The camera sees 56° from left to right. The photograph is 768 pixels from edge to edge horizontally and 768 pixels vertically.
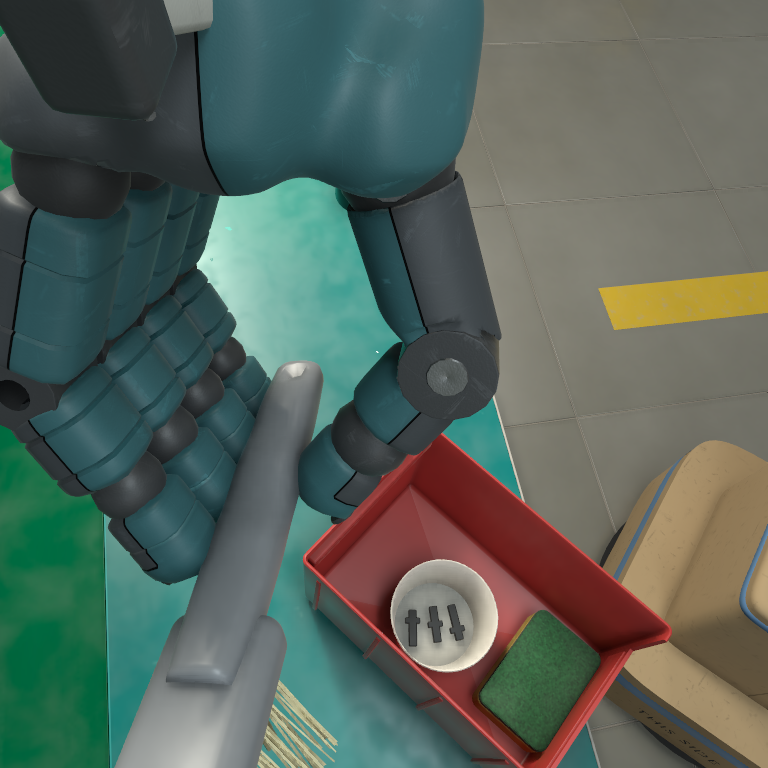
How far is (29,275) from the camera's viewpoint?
17.9 cm

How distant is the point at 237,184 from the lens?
16.5 centimetres

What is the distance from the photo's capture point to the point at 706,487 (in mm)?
1340

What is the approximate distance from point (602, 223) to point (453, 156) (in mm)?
1819

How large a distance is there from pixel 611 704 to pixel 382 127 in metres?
1.404

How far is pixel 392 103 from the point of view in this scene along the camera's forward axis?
0.162 meters

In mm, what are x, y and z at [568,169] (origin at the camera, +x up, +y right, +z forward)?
(575, 495, 1949)

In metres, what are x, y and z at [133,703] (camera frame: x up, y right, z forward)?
(-0.254, -0.199, 0.578)

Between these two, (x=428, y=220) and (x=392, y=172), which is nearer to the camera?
(x=392, y=172)

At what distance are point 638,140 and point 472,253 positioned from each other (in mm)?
2048

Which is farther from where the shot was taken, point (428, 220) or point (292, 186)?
point (292, 186)

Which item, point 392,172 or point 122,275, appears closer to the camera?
point 392,172

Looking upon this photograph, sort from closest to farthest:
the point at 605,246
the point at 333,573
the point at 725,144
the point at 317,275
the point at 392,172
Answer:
the point at 392,172 → the point at 333,573 → the point at 317,275 → the point at 605,246 → the point at 725,144

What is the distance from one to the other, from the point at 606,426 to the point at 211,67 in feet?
5.114

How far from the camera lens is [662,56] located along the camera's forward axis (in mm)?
2214

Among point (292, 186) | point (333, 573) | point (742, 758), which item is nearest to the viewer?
point (333, 573)

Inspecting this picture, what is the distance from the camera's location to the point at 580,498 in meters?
1.517

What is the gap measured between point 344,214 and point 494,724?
0.545 metres

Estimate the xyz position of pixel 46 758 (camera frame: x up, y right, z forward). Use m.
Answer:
(-0.287, -0.258, 0.556)

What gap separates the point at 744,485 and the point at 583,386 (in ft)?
1.509

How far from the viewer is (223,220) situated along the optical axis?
806 mm

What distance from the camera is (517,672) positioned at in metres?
0.588

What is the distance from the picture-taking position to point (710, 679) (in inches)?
46.59
